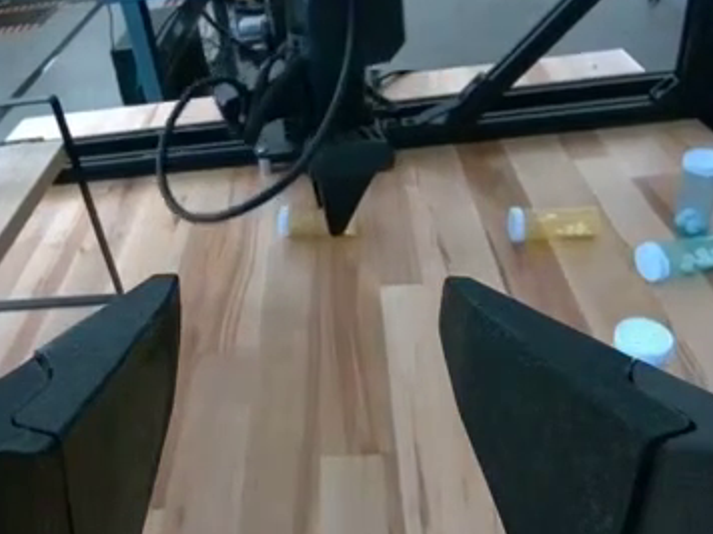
**Question:** Relative to the white cap at (641, 339), is steering to the left a move toward or away from it?
**Answer:** away from

**Question:** Trimming one side off the image so that the white cap at (641, 339) is cut out, which side goes, the right or left?
**Answer:** right

